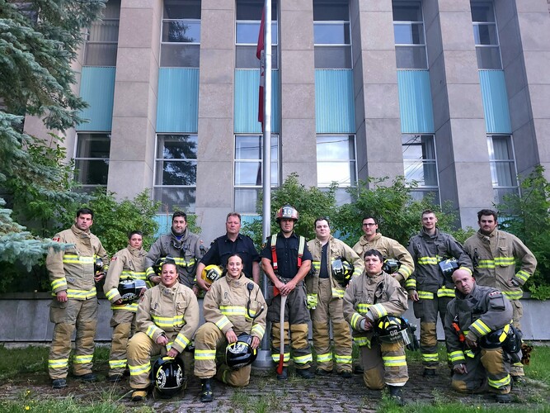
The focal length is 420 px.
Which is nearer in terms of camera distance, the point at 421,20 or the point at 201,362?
the point at 201,362

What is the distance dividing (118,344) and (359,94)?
1105 centimetres

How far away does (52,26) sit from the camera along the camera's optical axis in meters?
7.90

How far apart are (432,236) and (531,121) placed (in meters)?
9.37

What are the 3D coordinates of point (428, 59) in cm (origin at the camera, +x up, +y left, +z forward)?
(526, -548, 1502)

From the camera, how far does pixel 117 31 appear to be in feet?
48.7

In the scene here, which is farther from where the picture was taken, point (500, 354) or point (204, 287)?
point (204, 287)

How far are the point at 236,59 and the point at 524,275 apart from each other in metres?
11.7

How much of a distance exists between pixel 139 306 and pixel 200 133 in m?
8.79

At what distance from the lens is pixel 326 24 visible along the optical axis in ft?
50.5

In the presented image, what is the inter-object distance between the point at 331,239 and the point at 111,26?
41.3 feet

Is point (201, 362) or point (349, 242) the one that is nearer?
point (201, 362)

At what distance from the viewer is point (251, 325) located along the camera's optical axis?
5.61m

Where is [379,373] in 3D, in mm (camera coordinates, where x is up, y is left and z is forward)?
(-2098, -1316, 5285)

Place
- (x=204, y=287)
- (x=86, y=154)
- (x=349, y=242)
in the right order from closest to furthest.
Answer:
(x=204, y=287), (x=349, y=242), (x=86, y=154)

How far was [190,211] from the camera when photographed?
1336 cm

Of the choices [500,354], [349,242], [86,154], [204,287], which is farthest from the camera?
[86,154]

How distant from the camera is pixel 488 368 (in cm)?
504

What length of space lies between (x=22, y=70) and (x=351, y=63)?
1099 centimetres

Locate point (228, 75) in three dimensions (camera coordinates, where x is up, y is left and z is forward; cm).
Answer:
(431, 152, 1388)

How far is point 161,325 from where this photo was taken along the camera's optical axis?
17.6ft

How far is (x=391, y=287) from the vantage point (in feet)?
17.6

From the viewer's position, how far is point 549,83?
537 inches
